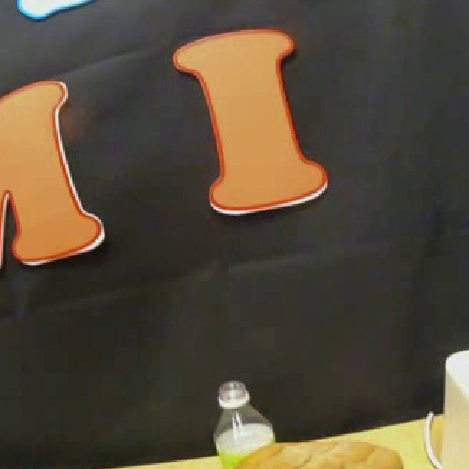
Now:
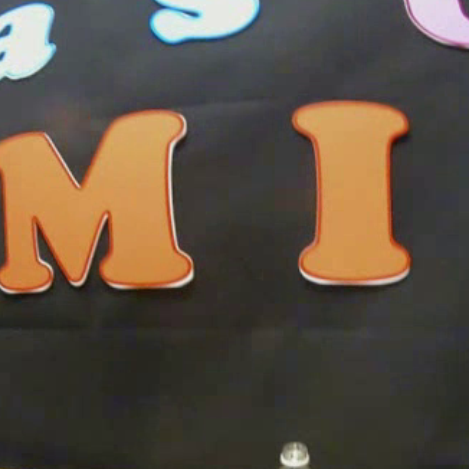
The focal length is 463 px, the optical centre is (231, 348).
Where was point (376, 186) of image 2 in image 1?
[273, 108]
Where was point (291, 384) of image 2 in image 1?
[232, 329]
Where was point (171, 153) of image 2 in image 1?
[57, 120]
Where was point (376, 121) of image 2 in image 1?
[259, 46]
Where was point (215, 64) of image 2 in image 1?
[85, 27]
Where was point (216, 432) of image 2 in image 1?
[169, 393]
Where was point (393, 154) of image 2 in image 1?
[284, 74]
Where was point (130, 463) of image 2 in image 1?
[94, 443]
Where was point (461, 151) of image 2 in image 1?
[353, 59]
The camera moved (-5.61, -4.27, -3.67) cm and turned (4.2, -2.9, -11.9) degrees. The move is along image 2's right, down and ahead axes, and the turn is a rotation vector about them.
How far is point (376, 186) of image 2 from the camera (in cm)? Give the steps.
In image 1: (273, 108)
Lens distortion: too large to triangulate
Depth by eye ~ 61.5 cm
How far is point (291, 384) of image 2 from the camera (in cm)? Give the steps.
In image 1: (232, 329)
Lens distortion: too large to triangulate
Depth by eye ~ 71.1 cm
